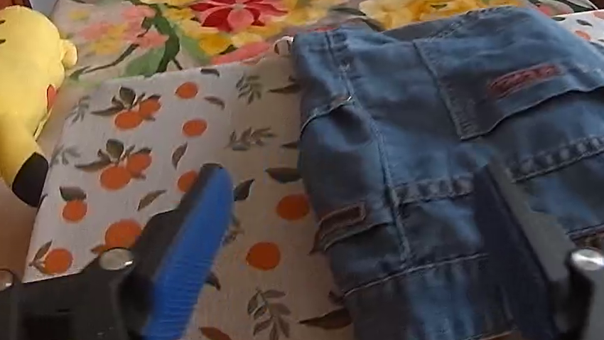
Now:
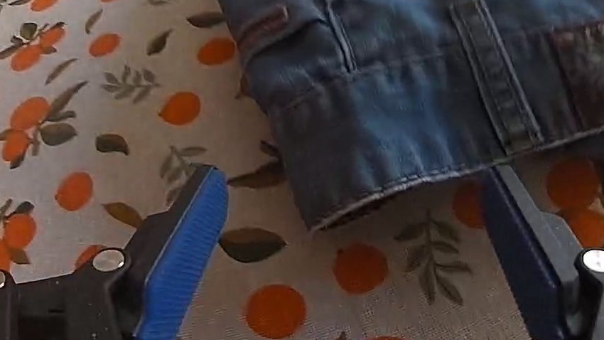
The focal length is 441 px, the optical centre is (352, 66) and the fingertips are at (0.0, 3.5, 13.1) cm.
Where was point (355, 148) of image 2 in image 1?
[407, 324]
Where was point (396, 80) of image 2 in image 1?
[440, 275]
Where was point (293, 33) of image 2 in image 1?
[367, 230]
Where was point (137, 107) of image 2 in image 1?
[225, 248]
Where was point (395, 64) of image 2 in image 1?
[441, 264]
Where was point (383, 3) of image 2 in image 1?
[437, 214]
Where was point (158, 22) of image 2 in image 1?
[239, 169]
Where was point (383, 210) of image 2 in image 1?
out of view
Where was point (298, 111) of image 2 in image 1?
[367, 291]
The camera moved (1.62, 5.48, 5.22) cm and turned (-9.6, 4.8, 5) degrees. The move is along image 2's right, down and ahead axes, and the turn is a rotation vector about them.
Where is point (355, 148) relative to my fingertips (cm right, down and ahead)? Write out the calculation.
Same point in image 1: (407, 324)
Lens distortion: too large to triangulate
Depth by eye ~ 13.2 cm
Right of the camera = (x - centre x) * depth / focal length = (355 - 352) * 13.2 / 441 = 0.1 cm
Down from the camera = (y - centre y) * depth / focal length = (148 - 66) * 13.2 / 441 = 2.5 cm
Offset = (right, down, depth) - fingertips = (0.1, 2.5, 13.2) - (0.0, 3.5, 13.1) = (0.1, -1.0, 0.1) cm
Is that point where the fingertips would close? yes
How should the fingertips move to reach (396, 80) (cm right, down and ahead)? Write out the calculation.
Same point in image 1: (440, 275)
Lens distortion: too large to triangulate
Depth by eye ~ 14.3 cm
Right of the camera = (x - centre x) * depth / focal length = (396 - 352) * 14.3 / 441 = 1.4 cm
Down from the camera = (y - centre y) * depth / focal length = (80 - 66) * 14.3 / 441 = 0.5 cm
Offset = (right, down, depth) - fingertips = (1.4, 0.5, 14.3) - (0.0, 3.5, 13.1) = (1.4, -3.0, 1.2) cm
Is that point where the fingertips would close? no
